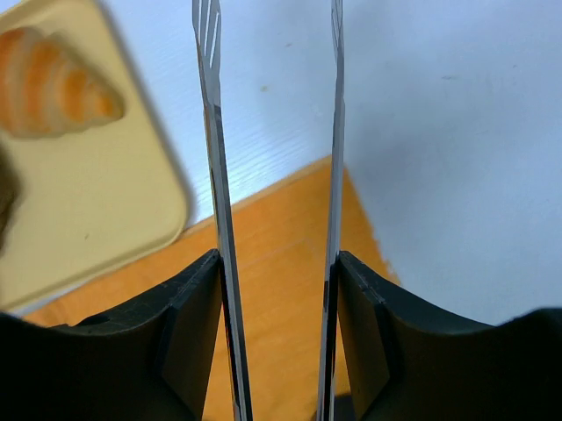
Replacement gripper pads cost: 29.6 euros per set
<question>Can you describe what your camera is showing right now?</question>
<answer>Two slim metal gripper fingers with black mounts reach over a pale surface, with a flat orange item below and a cream tray holding a ridged orange-brown, pastry-like item on the left.</answer>
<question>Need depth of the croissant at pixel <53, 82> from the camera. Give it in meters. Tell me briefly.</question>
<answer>Close to 0.250 m.</answer>
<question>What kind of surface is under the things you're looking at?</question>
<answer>A pale bluish-grey, smooth surface</answer>
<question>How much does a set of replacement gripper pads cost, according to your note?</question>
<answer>29.6 euros</answer>
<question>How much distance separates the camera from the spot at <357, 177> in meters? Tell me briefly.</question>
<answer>Estimated at 0.270 m.</answer>
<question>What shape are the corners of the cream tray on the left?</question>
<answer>Rounded</answer>
